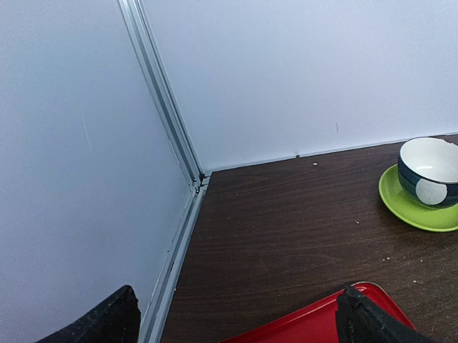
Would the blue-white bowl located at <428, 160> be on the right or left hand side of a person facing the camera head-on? Left.
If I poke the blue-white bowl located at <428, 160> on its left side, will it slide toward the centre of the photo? No.
